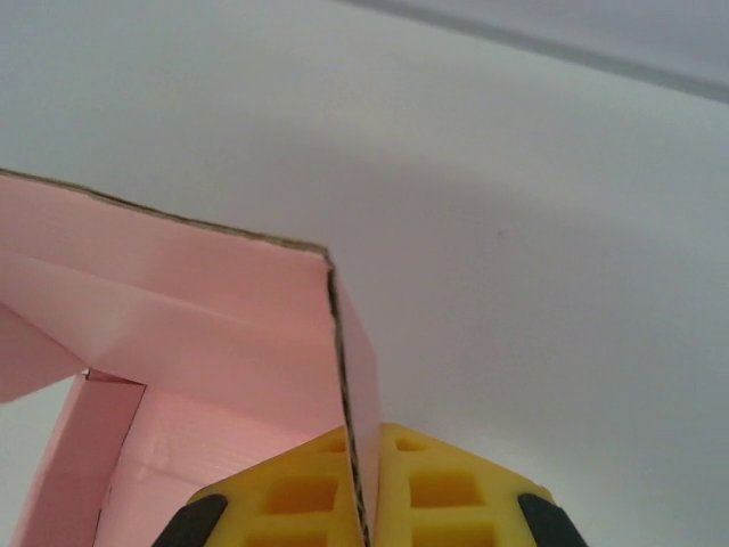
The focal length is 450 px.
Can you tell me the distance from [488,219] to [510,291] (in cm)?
5.1

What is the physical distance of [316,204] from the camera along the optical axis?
30.1cm

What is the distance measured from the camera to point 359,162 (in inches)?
12.42

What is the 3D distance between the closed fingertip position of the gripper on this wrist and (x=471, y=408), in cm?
14.9

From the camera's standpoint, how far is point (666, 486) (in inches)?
8.01

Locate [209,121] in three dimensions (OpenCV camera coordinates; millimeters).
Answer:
(-125, -120, 352)

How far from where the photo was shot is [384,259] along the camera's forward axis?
0.906ft

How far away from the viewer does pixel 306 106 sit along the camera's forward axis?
0.349 metres

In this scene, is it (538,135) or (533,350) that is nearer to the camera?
(533,350)

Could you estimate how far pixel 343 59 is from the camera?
0.370 meters

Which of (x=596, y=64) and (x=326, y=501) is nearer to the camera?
(x=326, y=501)

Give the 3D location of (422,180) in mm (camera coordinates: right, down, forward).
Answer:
(38, -63, 302)

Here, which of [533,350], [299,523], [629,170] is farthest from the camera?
[629,170]

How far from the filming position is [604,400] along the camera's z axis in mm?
224

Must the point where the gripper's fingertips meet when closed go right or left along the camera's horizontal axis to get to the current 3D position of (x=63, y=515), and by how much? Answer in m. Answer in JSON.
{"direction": "left", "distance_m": 0.137}

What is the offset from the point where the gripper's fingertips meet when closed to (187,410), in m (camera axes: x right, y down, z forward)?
(-0.088, 0.032, 0.122)

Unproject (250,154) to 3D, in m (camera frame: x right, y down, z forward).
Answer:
(-0.086, -0.088, 0.330)

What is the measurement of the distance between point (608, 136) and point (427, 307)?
0.180 meters

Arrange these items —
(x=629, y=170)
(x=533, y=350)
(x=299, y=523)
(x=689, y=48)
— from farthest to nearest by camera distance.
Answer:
(x=689, y=48)
(x=629, y=170)
(x=533, y=350)
(x=299, y=523)

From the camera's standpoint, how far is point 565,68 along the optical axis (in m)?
0.339

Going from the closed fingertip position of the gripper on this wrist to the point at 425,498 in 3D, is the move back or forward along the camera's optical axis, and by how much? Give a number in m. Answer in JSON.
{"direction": "back", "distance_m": 0.022}

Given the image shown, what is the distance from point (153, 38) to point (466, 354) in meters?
0.407

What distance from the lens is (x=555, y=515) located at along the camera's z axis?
2.32 inches

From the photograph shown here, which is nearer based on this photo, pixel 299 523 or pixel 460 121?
pixel 299 523

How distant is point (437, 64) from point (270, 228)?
0.634ft

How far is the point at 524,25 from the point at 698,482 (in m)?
0.350

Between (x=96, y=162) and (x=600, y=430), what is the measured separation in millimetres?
386
